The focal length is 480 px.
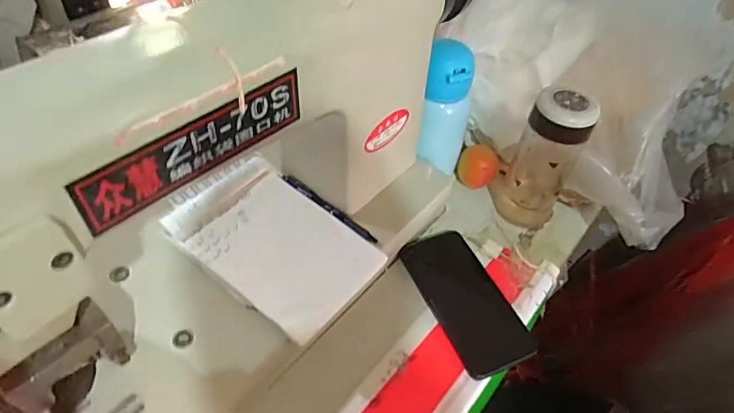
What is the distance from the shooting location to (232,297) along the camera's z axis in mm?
444

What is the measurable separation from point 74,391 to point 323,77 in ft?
1.045

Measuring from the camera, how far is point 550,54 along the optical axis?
25.25 inches

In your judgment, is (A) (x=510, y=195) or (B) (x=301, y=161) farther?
(A) (x=510, y=195)

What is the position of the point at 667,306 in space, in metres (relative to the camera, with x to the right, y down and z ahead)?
(0.514, 0.171, 0.822)

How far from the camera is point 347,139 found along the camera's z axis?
44.6 centimetres

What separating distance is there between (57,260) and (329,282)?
0.243 meters

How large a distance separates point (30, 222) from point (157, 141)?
0.076 metres

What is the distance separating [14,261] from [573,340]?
105.2 centimetres

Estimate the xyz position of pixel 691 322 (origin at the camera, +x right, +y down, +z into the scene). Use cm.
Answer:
(52.1, 18.6, 77.3)

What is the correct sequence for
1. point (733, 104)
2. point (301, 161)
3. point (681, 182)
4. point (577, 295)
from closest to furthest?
point (301, 161), point (733, 104), point (681, 182), point (577, 295)

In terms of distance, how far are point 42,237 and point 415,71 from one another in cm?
34.6

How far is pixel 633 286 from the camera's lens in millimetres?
904

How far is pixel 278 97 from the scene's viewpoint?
1.118 feet

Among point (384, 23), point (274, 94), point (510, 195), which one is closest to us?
point (274, 94)

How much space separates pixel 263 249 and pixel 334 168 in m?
0.108

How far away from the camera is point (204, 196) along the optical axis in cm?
49.6

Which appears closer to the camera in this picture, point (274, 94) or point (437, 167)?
point (274, 94)

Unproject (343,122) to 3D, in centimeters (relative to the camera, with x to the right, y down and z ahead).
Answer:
(-2.1, -7.5, 42.9)

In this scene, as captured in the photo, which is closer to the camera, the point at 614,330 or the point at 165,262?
the point at 165,262

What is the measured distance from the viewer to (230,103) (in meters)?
0.312

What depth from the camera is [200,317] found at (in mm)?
433

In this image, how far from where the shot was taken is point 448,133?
58.7cm
